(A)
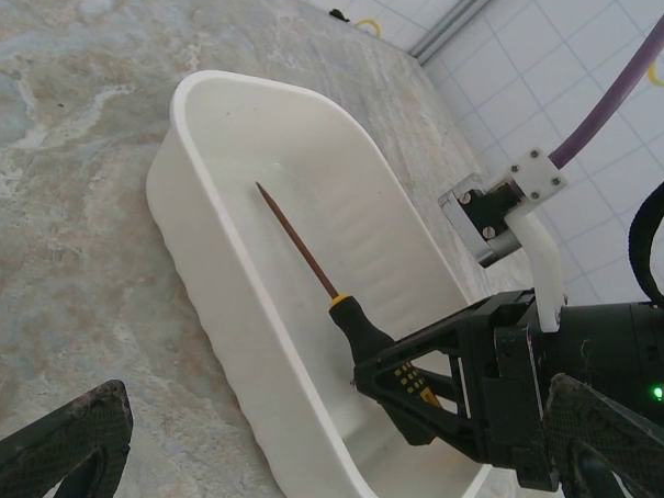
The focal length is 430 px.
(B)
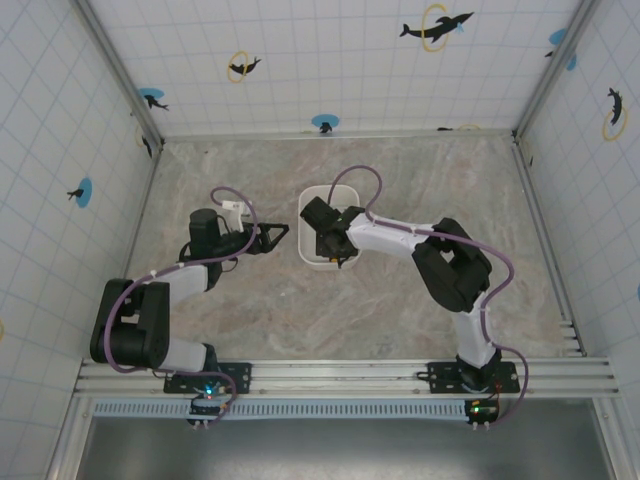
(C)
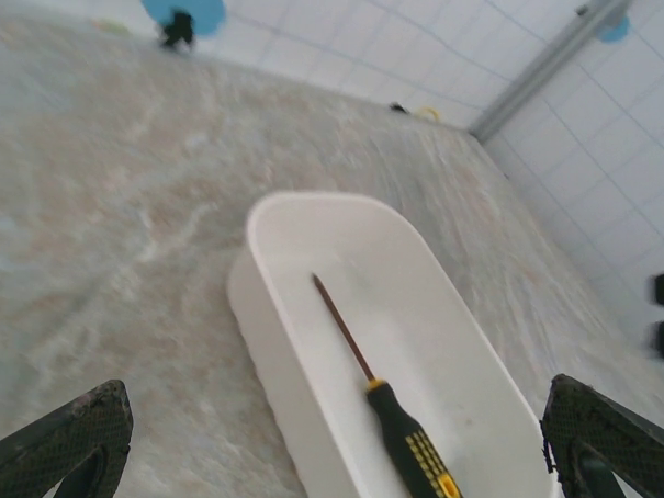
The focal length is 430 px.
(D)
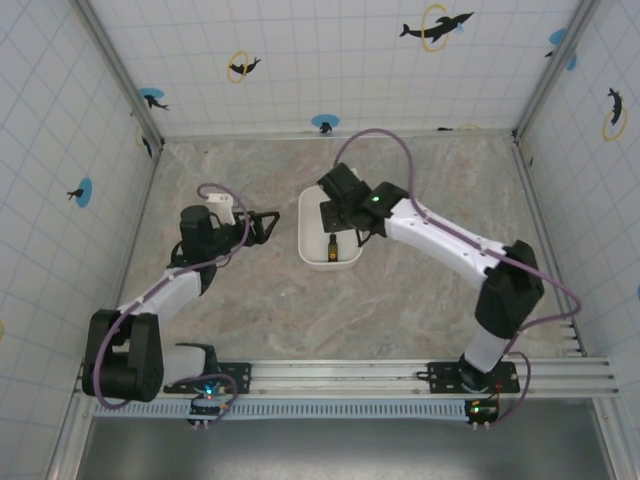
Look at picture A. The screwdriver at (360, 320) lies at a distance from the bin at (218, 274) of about 9.6 centimeters.
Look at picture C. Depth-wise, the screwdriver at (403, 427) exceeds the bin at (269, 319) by 3.7 centimeters.
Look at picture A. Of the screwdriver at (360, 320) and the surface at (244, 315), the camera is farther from the screwdriver at (360, 320).
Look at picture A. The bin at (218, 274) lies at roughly 19.0 centimeters from the camera.
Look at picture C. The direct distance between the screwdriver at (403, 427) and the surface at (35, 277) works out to 23.5 centimeters.
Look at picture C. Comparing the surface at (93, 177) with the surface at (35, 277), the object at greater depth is the surface at (93, 177).
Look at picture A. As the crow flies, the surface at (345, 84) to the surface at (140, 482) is 45.0 centimeters.
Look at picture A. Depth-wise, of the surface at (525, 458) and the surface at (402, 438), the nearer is the surface at (525, 458).
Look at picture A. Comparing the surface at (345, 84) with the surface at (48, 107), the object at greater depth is the surface at (345, 84).
